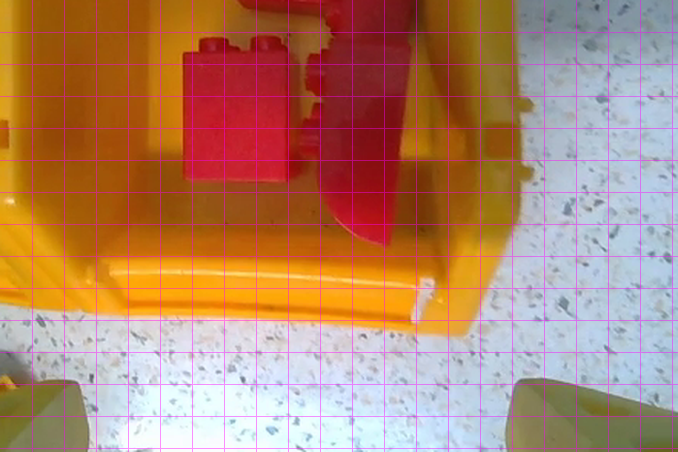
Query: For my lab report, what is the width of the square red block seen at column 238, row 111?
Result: Roughly 0.032 m.
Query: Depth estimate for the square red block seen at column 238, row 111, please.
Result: Roughly 0.175 m.
